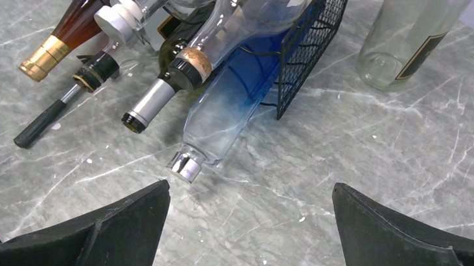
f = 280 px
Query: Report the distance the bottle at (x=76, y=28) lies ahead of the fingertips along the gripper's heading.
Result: 0.30 m
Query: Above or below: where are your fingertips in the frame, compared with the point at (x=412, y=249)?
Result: Above
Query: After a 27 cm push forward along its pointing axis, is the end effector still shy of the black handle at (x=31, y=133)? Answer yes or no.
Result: No
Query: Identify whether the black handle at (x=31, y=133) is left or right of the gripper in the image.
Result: Left
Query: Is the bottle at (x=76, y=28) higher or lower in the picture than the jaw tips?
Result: Higher
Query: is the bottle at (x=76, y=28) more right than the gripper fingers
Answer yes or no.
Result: No
